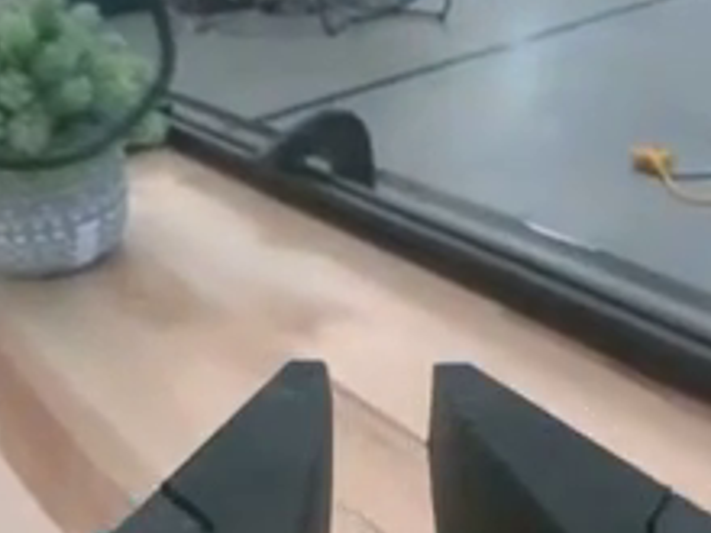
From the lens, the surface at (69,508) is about thirty-eight centimetres away.
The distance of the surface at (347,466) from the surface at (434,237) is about seventeen centimetres.
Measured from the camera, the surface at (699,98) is three hundred thirty-four centimetres away.
